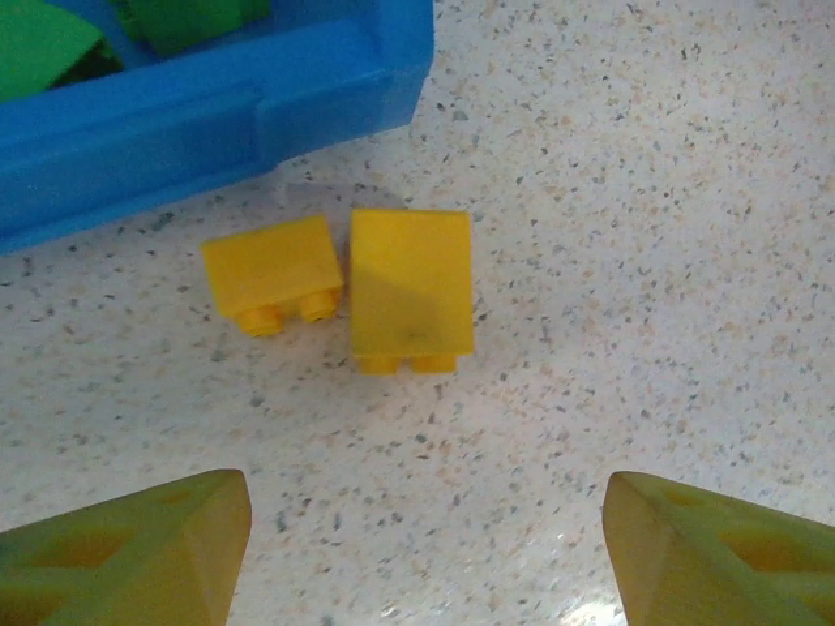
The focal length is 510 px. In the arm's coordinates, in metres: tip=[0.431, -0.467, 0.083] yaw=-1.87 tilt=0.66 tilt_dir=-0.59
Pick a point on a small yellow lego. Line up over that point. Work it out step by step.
Small yellow lego: at (275, 273)
Where the gripper would land: (380, 455)
Gap right in the picture ~ -0.032 m
Gap up in the picture ~ 0.048 m
Picture right, in the arm's axes = (cos(yaw), sin(yaw)) = (cos(-1.87), sin(-1.87)) = (-0.295, -0.956)
Picture up, in the arm's axes = (-sin(yaw), cos(yaw)) = (0.956, -0.295)
Move = gap right * picture right + gap up * picture up = -0.032 * (-0.295, -0.956) + 0.048 * (0.956, -0.295) = (0.055, 0.016) m
New position = tip + move = (0.431, -0.467) + (0.055, 0.016) = (0.486, -0.451) m
Distance to move = sqrt(0.055**2 + 0.016**2) = 0.057 m
Lined up already (within 0.02 m)? 0.057 >= 0.02, so no
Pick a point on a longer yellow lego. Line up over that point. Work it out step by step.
Longer yellow lego: at (411, 288)
Where the gripper would land: (380, 455)
Gap right in the picture ~ 0.003 m
Gap up in the picture ~ 0.045 m
Picture right, in the arm's axes = (cos(yaw), sin(yaw)) = (cos(-1.87), sin(-1.87)) = (-0.295, -0.956)
Picture up, in the arm's axes = (-sin(yaw), cos(yaw)) = (0.956, -0.295)
Move = gap right * picture right + gap up * picture up = 0.003 * (-0.295, -0.956) + 0.045 * (0.956, -0.295) = (0.042, -0.016) m
New position = tip + move = (0.431, -0.467) + (0.042, -0.016) = (0.473, -0.483) m
Distance to move = sqrt(0.042**2 + (-0.016)**2) = 0.045 m
Lined up already (within 0.02 m)? 0.045 >= 0.02, so no
